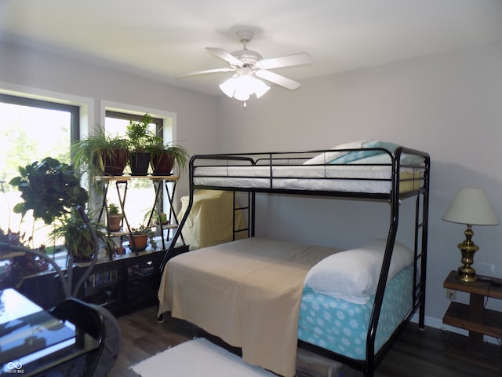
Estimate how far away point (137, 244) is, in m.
3.037
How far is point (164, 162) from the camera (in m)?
3.090
